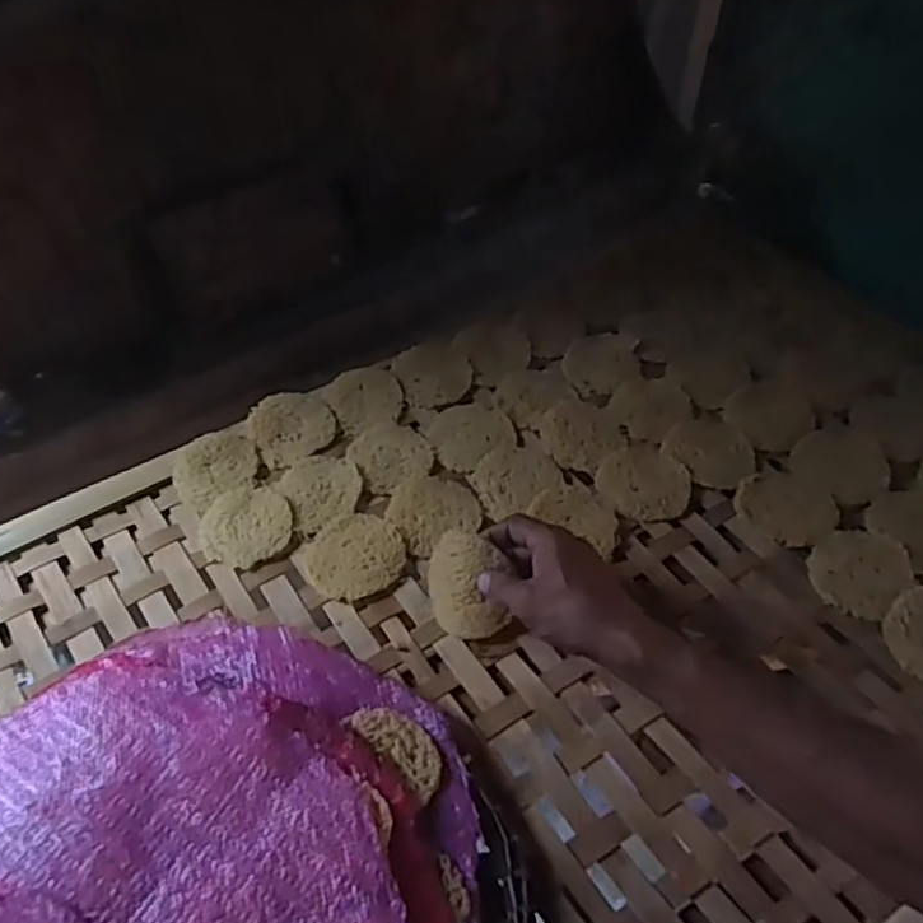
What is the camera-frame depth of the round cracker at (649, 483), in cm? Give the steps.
Edge pixels: (594, 483), (691, 483)
True size parallel to the image plane ≈ 8.5 cm
Size in pixels = 691 - 594 = 97 px
Focal length ≈ 780 px
Distance from the camera = focal length * true size / size in pixels = 780 * 8.5 / 97 = 68.4 cm
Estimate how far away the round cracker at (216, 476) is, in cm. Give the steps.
Edge pixels: (174, 489), (254, 445)
True size parallel to the image plane ≈ 8.3 cm
Size in pixels = sqrt((254 - 174)^2 + (489 - 445)^2) = 91 px
Distance from the camera = focal length * true size / size in pixels = 780 * 8.3 / 91 = 71.1 cm
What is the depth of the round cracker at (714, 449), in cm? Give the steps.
Edge pixels: (679, 421), (741, 484)
True size parallel to the image plane ≈ 7.9 cm
Size in pixels = sqrt((741 - 679)^2 + (484 - 421)^2) = 88 px
Distance from the camera = focal length * true size / size in pixels = 780 * 7.9 / 88 = 70.0 cm
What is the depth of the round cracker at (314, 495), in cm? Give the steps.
Edge pixels: (291, 506), (360, 472)
True size parallel to the image plane ≈ 6.7 cm
Size in pixels = sqrt((360 - 291)^2 + (506 - 472)^2) = 77 px
Distance from the camera = focal length * true size / size in pixels = 780 * 6.7 / 77 = 67.9 cm
